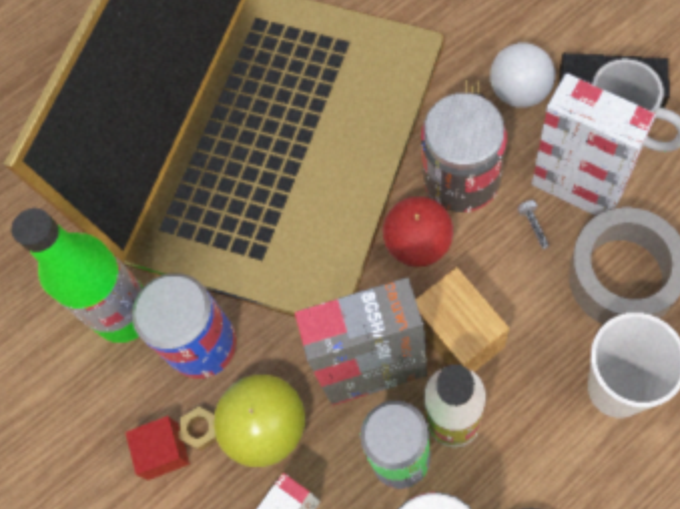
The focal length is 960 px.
Need depth of the cup at (x=634, y=365) from the camera. Answer in a sentence.
The distance from the camera to the cup at (x=634, y=365) is 89 centimetres.
Measure the point at (x=221, y=137) to the cup at (x=634, y=365), straight line. Answer in a sentence.
The segment joining the point at (x=221, y=137) and the cup at (x=634, y=365) has a length of 47 centimetres.
In three-dimensional space, how far apart are the point at (x=576, y=195) and the laptop at (x=225, y=115)? Answer in a sentence.
From the point at (x=576, y=195) to the laptop at (x=225, y=115) it is 37 centimetres.
What's the distance to the laptop at (x=225, y=115) from the camera position? Answer in a sentence.
From the viewpoint of this photo, the laptop at (x=225, y=115) is 102 centimetres away.
i need the depth for the point at (x=191, y=37)
Answer in a sentence.
In camera coordinates, the point at (x=191, y=37) has a depth of 98 centimetres.
Would you say the point at (x=139, y=445) or the point at (x=269, y=87) is farther from the camera? Answer in a sentence.
Comparing how far the point at (x=139, y=445) and the point at (x=269, y=87) are from the camera, the farther is the point at (x=269, y=87).
